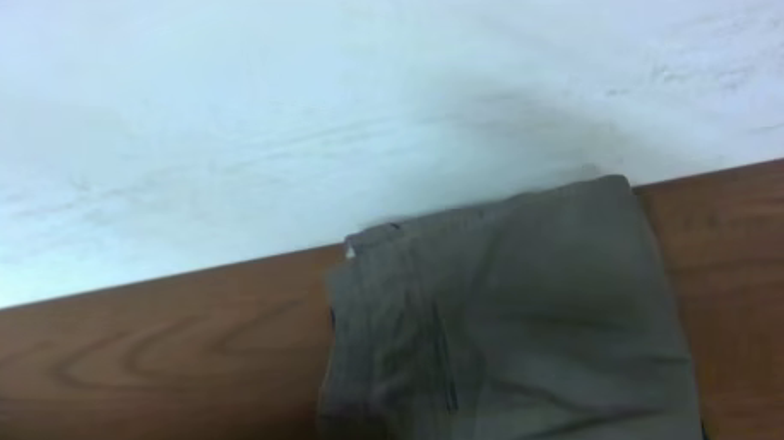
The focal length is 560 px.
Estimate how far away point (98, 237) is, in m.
0.594
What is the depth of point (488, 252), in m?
0.448
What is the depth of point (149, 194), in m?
0.543
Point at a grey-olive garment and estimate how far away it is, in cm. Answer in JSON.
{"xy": [509, 377], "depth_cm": 41.2}
